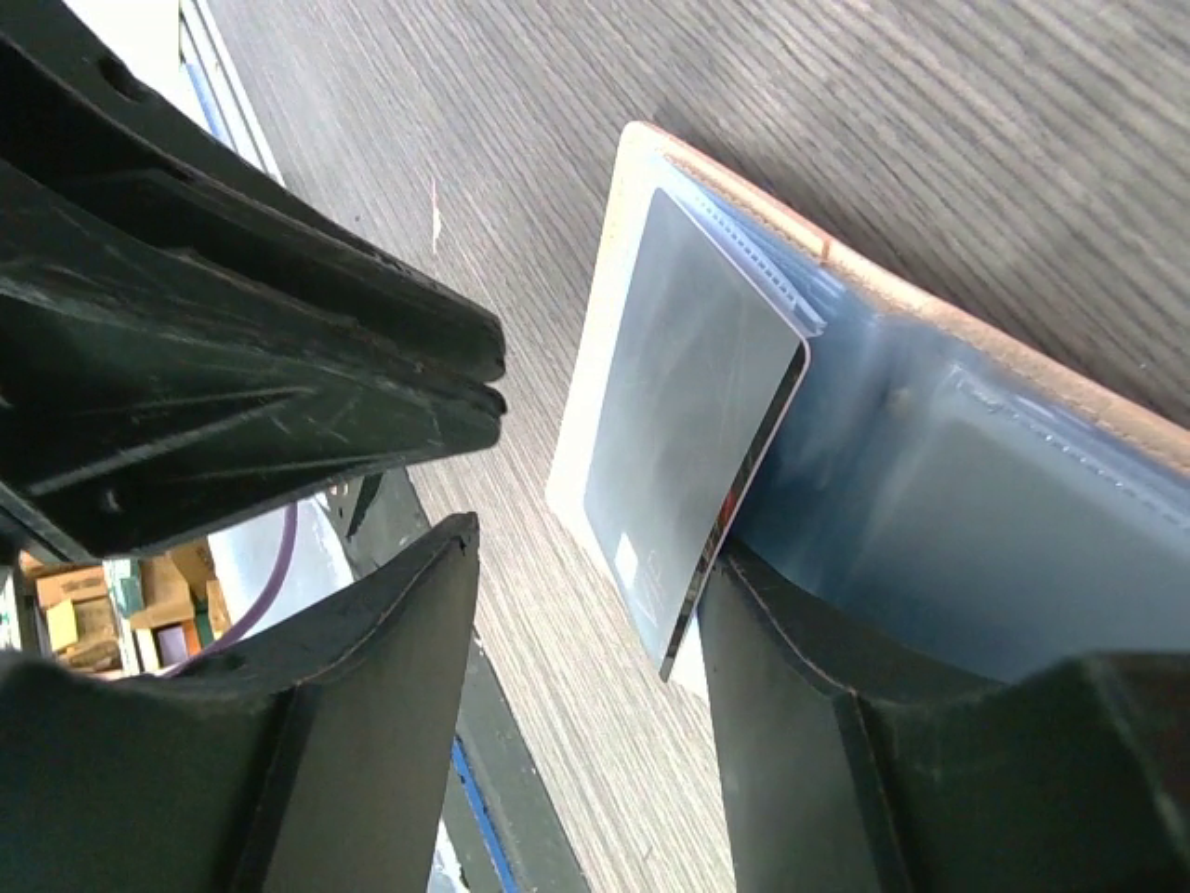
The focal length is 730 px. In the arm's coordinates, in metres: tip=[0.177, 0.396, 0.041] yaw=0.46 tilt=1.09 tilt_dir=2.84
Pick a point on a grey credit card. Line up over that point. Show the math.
Grey credit card: pixel (709, 363)
Where the gripper would land: (626, 523)
Gap right in the image ≈ 0.029 m
Gap up in the image ≈ 0.037 m
Image right, in the arm's axes = (cos(yaw), sin(yaw)) = (cos(0.46), sin(0.46)) = (0.896, 0.444)
Image up, in the arm's axes = (-sin(yaw), cos(yaw)) = (-0.444, 0.896)
Move = gap right × image right + gap up × image up = 0.029 × (0.896, 0.444) + 0.037 × (-0.444, 0.896) = (0.010, 0.046) m
Goal = tip + move = (0.177, 0.396) + (0.010, 0.046) = (0.187, 0.442) m
Distance to move = √(0.010² + 0.046²) = 0.047 m
Already lined up (within 0.02 m)? 0.047 ≥ 0.02, so no
